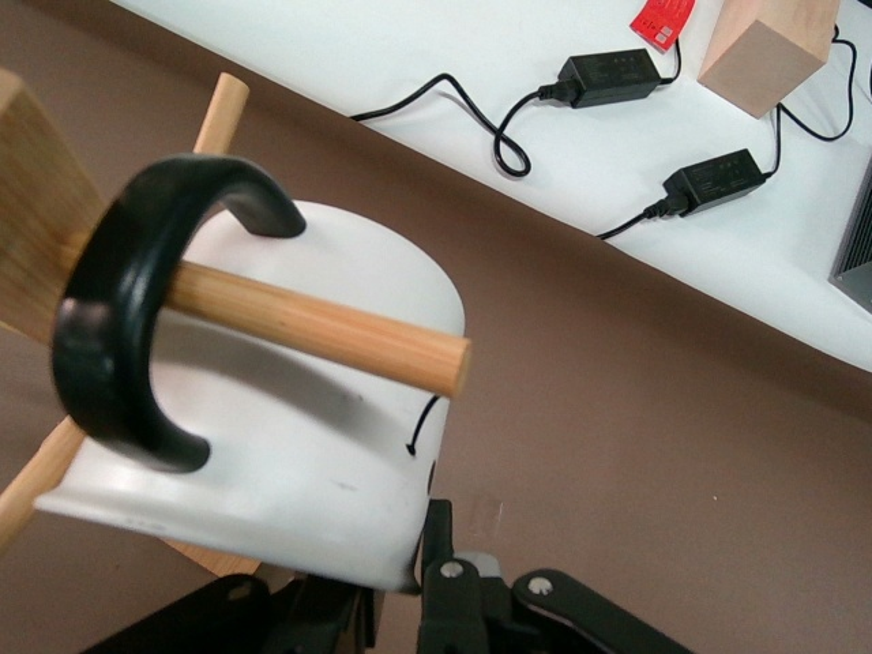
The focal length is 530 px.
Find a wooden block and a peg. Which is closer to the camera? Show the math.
Wooden block: pixel (771, 47), depth ≈ 56.7 cm
Peg: pixel (312, 324), depth ≈ 8.4 cm
Depths: 8.4 < 56.7
Closer to the camera: peg
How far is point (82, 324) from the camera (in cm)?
7.7
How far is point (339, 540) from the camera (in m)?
0.11
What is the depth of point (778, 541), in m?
0.47
